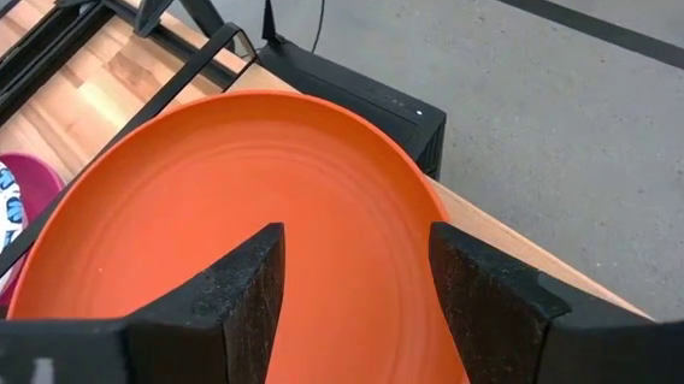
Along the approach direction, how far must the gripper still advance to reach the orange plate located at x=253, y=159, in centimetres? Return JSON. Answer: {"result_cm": 9.7}
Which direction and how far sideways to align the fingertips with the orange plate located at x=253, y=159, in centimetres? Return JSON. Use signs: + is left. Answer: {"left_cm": 4.8}
